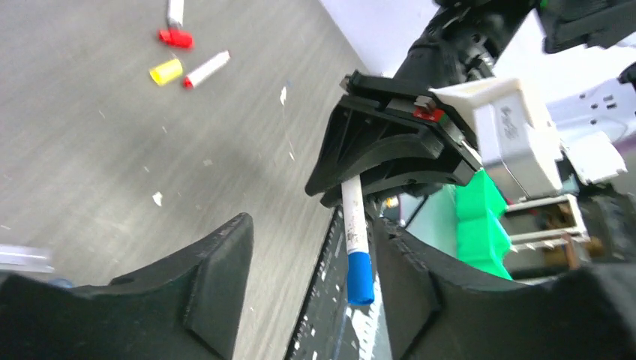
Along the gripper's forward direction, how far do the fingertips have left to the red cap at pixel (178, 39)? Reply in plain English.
24.0 cm ahead.
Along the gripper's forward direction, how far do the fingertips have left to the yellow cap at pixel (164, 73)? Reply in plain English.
19.8 cm ahead.
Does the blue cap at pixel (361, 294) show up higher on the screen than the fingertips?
No.
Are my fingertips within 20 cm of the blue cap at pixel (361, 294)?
yes
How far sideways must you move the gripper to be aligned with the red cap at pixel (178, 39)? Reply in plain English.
14.0 cm to the left, roughly.
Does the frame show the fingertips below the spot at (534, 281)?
No.
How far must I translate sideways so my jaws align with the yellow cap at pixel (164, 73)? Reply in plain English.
From here, 14.6 cm to the left.
